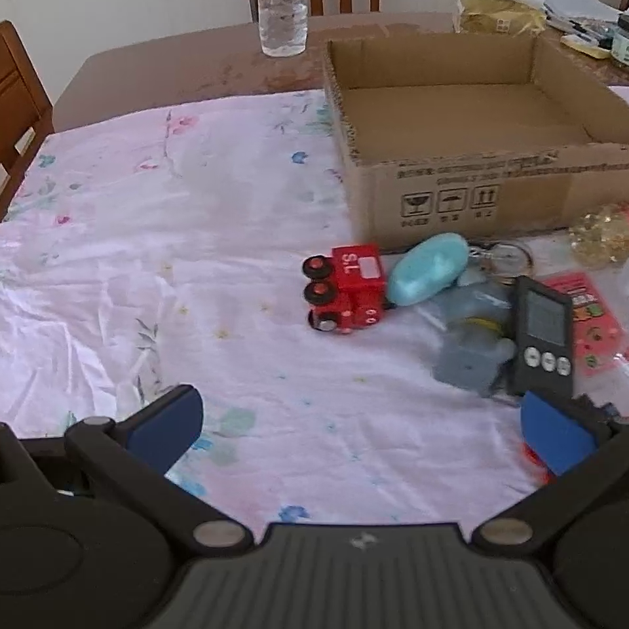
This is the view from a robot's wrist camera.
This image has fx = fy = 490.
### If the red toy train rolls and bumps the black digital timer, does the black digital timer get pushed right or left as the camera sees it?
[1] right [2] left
1

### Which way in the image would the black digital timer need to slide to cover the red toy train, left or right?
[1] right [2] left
2

